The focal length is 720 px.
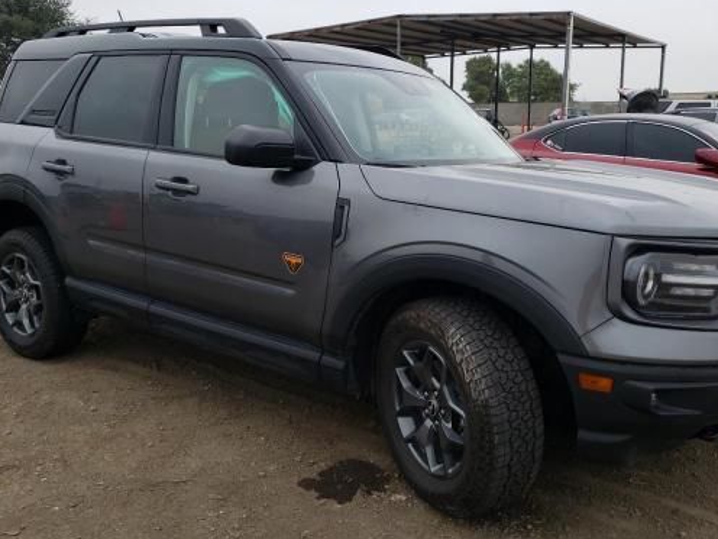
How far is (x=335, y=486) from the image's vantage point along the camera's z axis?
299 cm

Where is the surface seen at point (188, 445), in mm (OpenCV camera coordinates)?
(-783, 809, 3325)

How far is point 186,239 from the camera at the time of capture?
3.35m

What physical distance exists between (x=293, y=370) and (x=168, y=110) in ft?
4.77

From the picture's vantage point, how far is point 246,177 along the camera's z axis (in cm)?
313

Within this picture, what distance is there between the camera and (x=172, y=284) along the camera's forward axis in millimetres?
3493

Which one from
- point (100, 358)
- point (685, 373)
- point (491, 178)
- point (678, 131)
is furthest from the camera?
point (678, 131)

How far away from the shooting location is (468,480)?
2.55m

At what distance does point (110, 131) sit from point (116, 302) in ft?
2.96

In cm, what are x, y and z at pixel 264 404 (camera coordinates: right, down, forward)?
(-50, 71, 378)

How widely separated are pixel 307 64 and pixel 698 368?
205 cm

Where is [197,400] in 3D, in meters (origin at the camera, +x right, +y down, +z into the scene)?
(-0.85, 0.69, 3.81)

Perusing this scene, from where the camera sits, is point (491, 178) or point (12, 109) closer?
point (491, 178)

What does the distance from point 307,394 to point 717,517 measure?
203 cm

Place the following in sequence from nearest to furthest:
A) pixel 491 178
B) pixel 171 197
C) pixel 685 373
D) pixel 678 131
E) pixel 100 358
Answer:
pixel 685 373
pixel 491 178
pixel 171 197
pixel 100 358
pixel 678 131

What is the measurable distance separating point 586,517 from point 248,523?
51.0 inches

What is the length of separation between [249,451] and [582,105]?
52.4 m

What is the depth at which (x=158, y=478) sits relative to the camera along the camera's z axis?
3.04 m

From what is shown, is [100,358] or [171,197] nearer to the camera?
[171,197]

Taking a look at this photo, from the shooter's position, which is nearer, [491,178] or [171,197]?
[491,178]

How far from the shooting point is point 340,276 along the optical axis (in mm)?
2840

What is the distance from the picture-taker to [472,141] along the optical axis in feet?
11.8

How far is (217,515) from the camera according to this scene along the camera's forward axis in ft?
9.09
